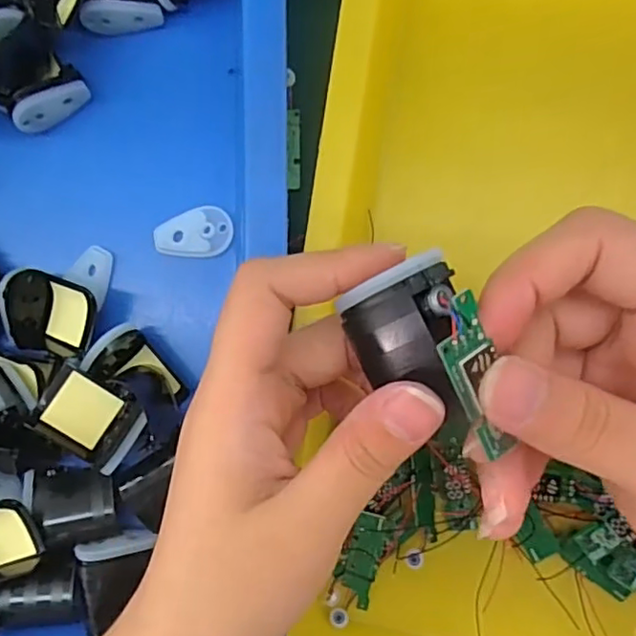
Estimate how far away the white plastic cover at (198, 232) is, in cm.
26.7
